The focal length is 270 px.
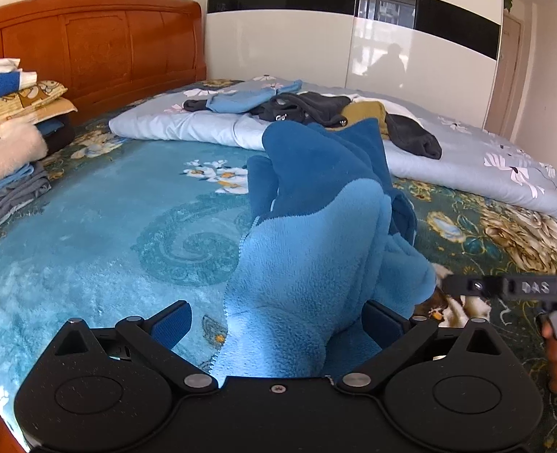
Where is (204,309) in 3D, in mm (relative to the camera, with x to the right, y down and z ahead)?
(-71, 79, 242)

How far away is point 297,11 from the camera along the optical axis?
4.604 ft

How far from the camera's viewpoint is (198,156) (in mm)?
564

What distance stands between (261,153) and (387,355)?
545 mm

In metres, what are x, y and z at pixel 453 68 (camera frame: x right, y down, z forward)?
(1.158, -1.069, 1.295)

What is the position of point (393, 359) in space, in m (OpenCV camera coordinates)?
(0.034, 0.038, 0.067)

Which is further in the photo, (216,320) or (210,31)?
(210,31)

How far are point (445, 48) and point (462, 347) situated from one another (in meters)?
1.989

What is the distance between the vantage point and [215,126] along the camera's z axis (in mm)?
599

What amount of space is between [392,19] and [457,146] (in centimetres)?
132.3

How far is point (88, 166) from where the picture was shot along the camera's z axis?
51.9cm

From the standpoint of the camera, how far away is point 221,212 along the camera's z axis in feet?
1.262

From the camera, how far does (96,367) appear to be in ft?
0.178

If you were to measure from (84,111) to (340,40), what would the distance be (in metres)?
1.552

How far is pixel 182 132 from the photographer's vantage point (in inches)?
24.20

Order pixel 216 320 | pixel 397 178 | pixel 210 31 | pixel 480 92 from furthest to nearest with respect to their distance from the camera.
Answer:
pixel 210 31
pixel 480 92
pixel 397 178
pixel 216 320

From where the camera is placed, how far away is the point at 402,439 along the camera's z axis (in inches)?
1.47

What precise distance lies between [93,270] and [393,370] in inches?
12.91

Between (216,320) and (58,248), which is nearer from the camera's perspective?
(216,320)

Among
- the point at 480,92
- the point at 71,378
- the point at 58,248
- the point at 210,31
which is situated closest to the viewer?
the point at 71,378

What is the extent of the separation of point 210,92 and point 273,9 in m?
1.153

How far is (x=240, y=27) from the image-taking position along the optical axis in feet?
5.121

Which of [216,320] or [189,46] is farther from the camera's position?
[189,46]
